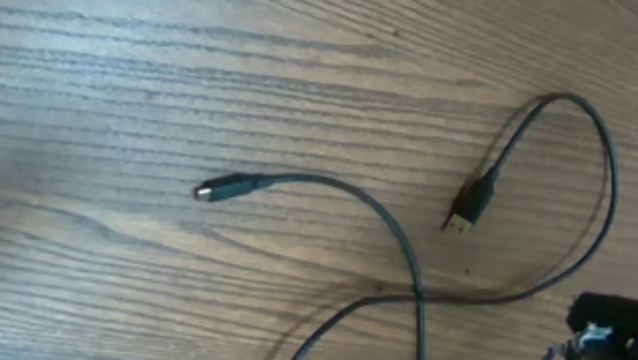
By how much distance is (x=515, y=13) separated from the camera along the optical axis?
1.397 feet

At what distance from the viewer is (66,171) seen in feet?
0.987

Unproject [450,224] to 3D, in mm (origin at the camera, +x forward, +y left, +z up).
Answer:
(423, -79, -27)

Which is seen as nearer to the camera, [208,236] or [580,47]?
[208,236]

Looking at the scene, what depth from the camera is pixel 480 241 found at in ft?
1.437

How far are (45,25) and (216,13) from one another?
8.4 cm

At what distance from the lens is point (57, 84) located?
0.293 m

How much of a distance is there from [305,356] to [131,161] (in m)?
0.154

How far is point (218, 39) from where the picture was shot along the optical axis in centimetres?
33.0

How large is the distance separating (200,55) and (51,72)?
2.89 inches

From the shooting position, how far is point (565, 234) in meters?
0.477

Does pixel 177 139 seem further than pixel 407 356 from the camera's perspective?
No

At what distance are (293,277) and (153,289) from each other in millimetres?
80

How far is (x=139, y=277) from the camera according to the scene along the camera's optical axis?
327mm

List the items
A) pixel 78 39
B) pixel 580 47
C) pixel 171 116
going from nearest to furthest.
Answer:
pixel 78 39 → pixel 171 116 → pixel 580 47

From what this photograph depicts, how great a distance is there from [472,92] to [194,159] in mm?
184

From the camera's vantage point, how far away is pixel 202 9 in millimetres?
323

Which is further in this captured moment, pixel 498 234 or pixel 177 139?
pixel 498 234

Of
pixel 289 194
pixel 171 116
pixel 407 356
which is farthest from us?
pixel 407 356

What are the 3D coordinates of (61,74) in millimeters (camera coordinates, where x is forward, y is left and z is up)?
(293, 120, 49)

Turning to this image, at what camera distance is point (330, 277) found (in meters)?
0.384

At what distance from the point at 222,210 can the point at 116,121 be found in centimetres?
7.3

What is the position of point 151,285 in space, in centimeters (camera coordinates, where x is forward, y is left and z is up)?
(33.1, 8.6, -5.3)
